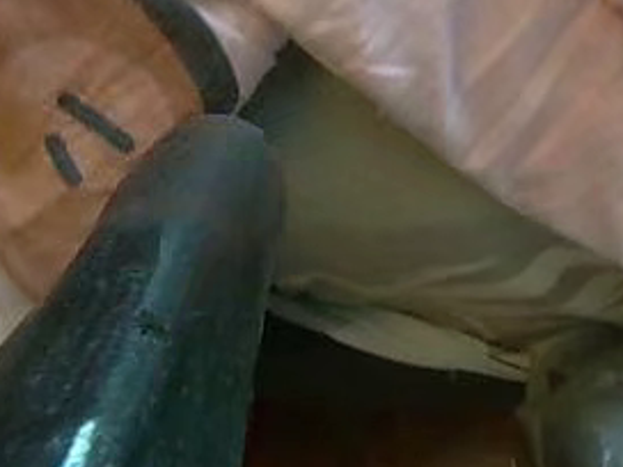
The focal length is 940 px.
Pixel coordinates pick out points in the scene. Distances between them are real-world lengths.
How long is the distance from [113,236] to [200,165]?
0.050 feet

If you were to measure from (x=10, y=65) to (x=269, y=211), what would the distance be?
0.436 ft

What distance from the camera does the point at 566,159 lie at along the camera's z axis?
0.23 meters

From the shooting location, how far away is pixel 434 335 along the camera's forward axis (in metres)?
0.39

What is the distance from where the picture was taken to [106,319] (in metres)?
0.07

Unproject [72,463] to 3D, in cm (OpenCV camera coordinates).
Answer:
(-1.4, 1.3, 5.9)

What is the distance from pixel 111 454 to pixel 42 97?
0.534 ft

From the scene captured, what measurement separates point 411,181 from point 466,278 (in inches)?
2.15

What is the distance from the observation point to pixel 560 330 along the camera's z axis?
33.4 cm

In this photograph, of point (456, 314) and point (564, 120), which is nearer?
point (564, 120)

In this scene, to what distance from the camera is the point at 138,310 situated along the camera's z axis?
67mm

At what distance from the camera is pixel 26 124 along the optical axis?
0.691 ft

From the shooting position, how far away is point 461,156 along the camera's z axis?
0.24 m

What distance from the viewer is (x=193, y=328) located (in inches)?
2.70

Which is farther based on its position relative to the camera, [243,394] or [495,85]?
[495,85]

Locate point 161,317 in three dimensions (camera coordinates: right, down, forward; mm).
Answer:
(-10, 6, 67)

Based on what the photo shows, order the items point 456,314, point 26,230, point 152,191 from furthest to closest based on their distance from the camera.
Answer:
point 456,314
point 26,230
point 152,191

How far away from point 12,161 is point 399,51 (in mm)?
88

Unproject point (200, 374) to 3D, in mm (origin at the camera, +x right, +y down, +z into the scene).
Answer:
(-8, 10, 71)

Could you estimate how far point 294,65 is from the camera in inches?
9.21

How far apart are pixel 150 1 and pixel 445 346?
0.746ft

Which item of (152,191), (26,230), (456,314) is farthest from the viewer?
(456,314)

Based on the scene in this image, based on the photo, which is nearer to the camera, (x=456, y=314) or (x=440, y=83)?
(x=440, y=83)
